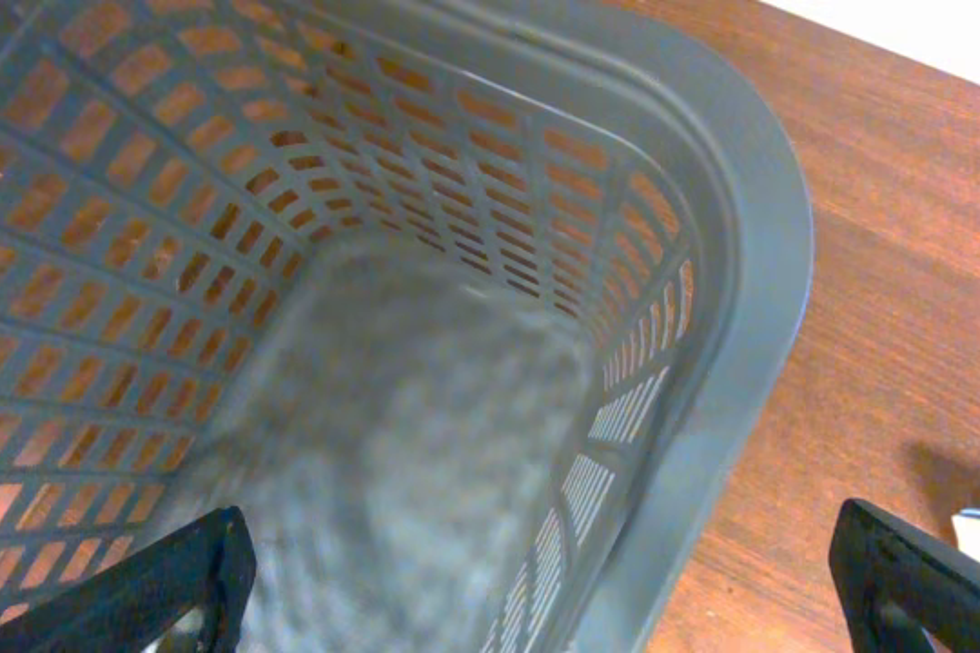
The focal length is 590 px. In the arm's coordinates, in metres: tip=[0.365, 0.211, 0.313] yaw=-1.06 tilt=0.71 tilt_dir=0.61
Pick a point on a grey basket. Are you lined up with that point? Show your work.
Grey basket: pixel (204, 135)
Where the gripper would land if lowered vertically: (585, 491)
Error right in the picture ≈ -0.196 m
Error up in the picture ≈ 0.183 m
Picture right, in the arm's axes = (cos(yaw), sin(yaw)) = (cos(-1.06), sin(-1.06)) = (0.489, -0.872)
Picture up, in the arm's axes = (-sin(yaw), cos(yaw)) = (0.872, 0.489)
Move = error right · picture right + error up · picture up = -0.196 · (0.489, -0.872) + 0.183 · (0.872, 0.489) = (0.064, 0.260) m
Target = tip + move = (0.365, 0.211) + (0.064, 0.260) = (0.429, 0.471) m
Distance to move = √(0.064² + 0.260²) = 0.268 m
Lined up (within 0.02 m)? 0.268 ≥ 0.02, so no
